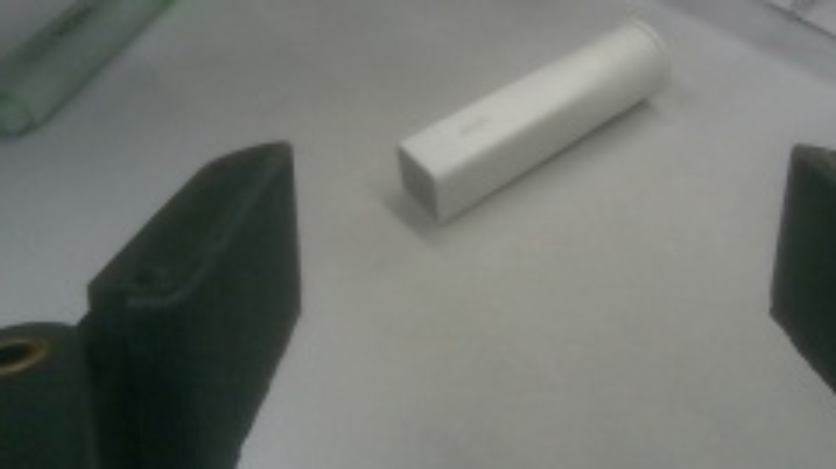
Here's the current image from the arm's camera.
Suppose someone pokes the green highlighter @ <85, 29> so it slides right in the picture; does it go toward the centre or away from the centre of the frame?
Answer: toward the centre
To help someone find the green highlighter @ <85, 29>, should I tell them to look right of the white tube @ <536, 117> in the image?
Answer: no
